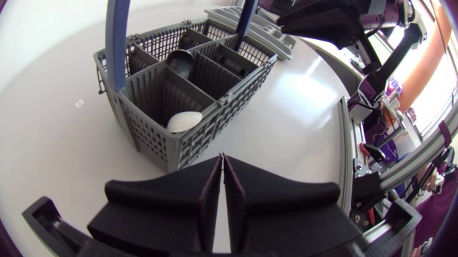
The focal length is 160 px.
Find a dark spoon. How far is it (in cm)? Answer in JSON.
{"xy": [179, 61], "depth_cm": 16.0}
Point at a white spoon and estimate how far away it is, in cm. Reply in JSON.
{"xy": [185, 121], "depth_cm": 11.5}
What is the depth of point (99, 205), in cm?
13.8
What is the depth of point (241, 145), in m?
0.256
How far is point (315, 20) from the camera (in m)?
0.128
